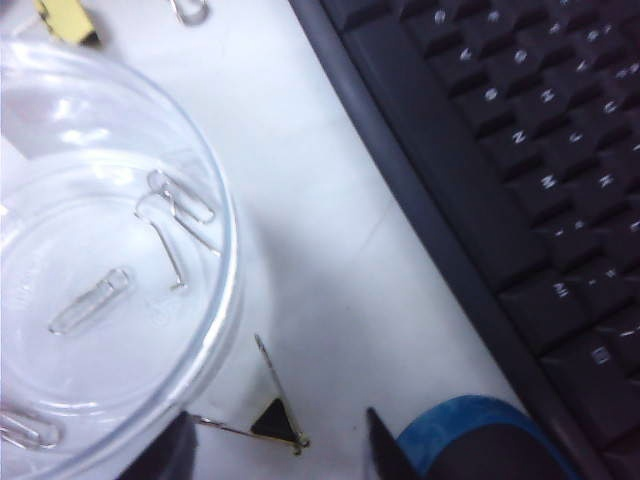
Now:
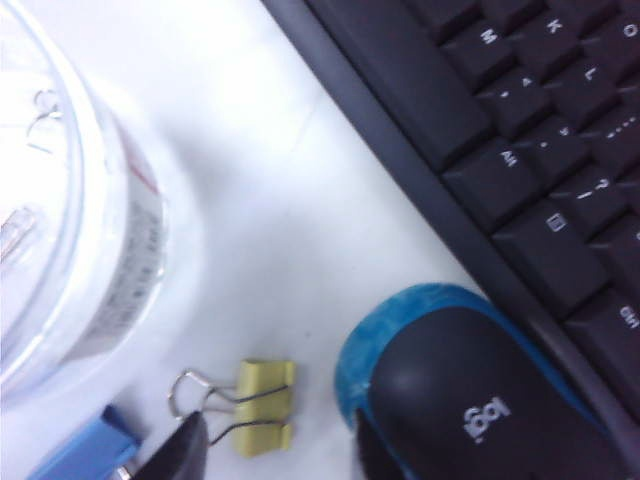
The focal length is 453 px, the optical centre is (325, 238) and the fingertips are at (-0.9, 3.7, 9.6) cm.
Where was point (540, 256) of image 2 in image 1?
[584, 385]
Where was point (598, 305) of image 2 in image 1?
[636, 440]
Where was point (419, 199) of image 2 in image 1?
[474, 313]
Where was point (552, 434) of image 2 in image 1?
out of view
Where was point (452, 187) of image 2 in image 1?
[507, 308]
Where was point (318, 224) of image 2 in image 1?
[375, 320]
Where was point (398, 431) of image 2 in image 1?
out of view
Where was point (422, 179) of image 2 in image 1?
[479, 296]
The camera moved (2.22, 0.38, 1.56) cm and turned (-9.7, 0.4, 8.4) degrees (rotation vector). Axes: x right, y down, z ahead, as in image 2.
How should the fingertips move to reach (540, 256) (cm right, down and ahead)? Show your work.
Match in image 1: (584, 385)
Lens distortion: small
With the camera's turn undone = (584, 385) rotated by (9.7, -0.4, -8.4) degrees = (584, 267)
Shift in x = 584 − 540 = 44 px
Pixels from centre = 584 − 325 = 259 px
Depth = (focal length × move right − pixels from centre × move ahead) / shift = (453 × 2.22 − 259 × 1.56) / 44 = (1005.66 − 404.04) / 44 = 601.62 / 44 = 13.7 cm
Right of the camera = (x − centre x) × depth / focal length = (540 − 325) × 13.7 / 453 = 6.5 cm
Down from the camera = (y − centre y) × depth / focal length = (256 − 238) × 13.7 / 453 = 0.5 cm
From the fingertips = (right, down, depth) − fingertips = (6.5, 0.5, 13.7) − (-0.9, 3.7, 9.6) = (7.4, -3.2, 4.1) cm
Would closing now pinch that exact spot? no
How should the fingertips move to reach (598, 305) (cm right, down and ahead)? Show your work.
Match in image 1: (636, 440)
Lens distortion: small, but there's too little parallax to triangulate reliably
Estimated depth ≈ 13.6 cm
Right of the camera = (x − centre x) × depth / focal length = (598 − 325) × 13.6 / 453 = 8.2 cm
Down from the camera = (y − centre y) × depth / focal length = (305 − 238) × 13.6 / 453 = 2.0 cm
From the fingertips = (right, down, depth) − fingertips = (8.2, 2.0, 13.6) − (-0.9, 3.7, 9.6) = (9.1, -1.7, 4.0) cm
Would closing now pinch that exact spot? no
